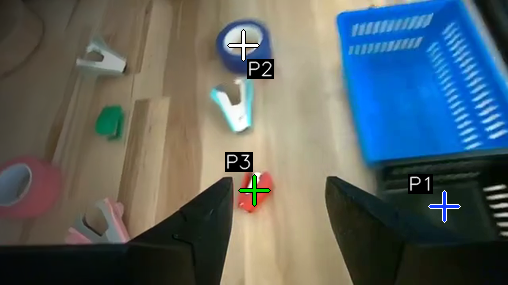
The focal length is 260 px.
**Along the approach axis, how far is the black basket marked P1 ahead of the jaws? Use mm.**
88 mm.

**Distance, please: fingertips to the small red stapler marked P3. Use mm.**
128 mm.

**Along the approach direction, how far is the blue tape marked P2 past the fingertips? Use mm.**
229 mm.

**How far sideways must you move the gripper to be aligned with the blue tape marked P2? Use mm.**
Left: 27 mm.

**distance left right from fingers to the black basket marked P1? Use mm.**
Right: 150 mm.

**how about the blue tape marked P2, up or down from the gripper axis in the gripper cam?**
Up.

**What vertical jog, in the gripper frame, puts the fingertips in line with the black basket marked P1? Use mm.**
Down: 72 mm.

